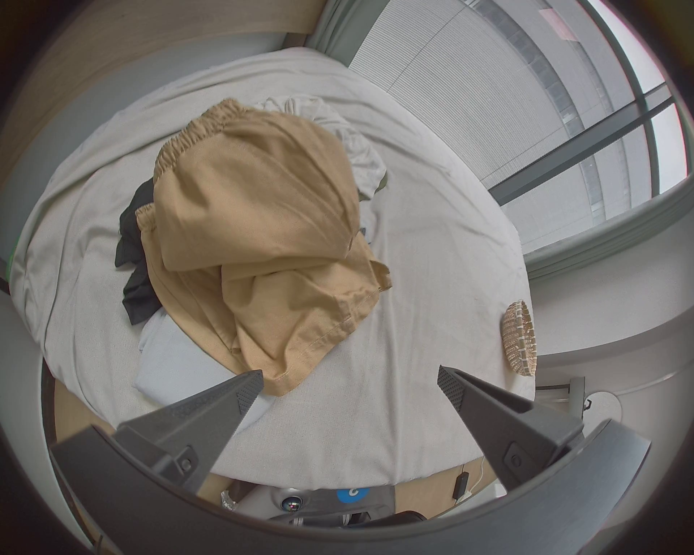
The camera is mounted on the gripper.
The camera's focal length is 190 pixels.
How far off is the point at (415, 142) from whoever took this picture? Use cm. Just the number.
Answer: 61.2
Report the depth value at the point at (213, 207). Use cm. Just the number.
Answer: 10.8
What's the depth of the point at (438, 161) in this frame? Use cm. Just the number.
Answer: 65.9
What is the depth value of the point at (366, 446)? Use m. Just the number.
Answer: 0.223
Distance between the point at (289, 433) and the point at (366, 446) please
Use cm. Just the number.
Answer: 12.5
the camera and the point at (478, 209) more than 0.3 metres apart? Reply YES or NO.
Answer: YES.
